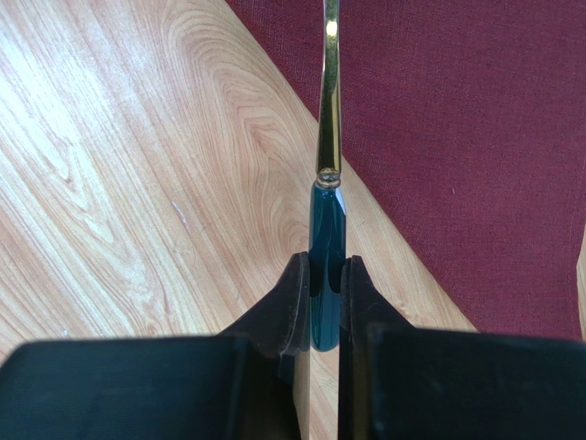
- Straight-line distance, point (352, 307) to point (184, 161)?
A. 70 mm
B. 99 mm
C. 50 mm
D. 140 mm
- D
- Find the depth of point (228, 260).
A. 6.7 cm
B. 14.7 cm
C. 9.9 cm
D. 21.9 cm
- D
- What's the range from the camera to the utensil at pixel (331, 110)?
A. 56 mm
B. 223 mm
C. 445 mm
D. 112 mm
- D
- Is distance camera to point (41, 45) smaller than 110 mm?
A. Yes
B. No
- B
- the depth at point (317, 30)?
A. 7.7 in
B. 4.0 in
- A
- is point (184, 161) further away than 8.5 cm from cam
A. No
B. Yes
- B
